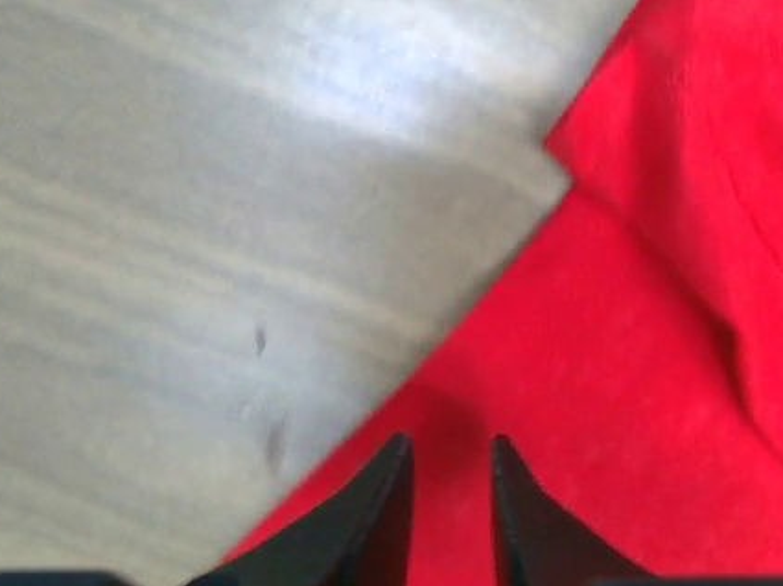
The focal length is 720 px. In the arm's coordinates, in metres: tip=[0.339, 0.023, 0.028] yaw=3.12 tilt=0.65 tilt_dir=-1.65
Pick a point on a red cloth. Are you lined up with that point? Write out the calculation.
Red cloth: at (771, 351)
Where the gripper would land if lowered straight down: (447, 428)
Gap right in the image ≈ 0.073 m
Gap up in the image ≈ 0.018 m
Image right, in the arm's axes = (cos(yaw), sin(yaw)) = (cos(3.12), sin(3.12)) = (-1.000, 0.022)
Image up, in the arm's axes = (-sin(yaw), cos(yaw)) = (-0.022, -1.000)
Move = gap right × image right + gap up × image up = 0.073 × (-1.000, 0.022) + 0.018 × (-0.022, -1.000) = (-0.073, -0.016) m
Target = tip + move = (0.339, 0.023) + (-0.073, -0.016) = (0.266, 0.007) m
Length of the move = √((-0.073)² + (-0.016)²) = 0.075 m
Lined up (within 0.02 m)? 0.075 ≥ 0.02, so no
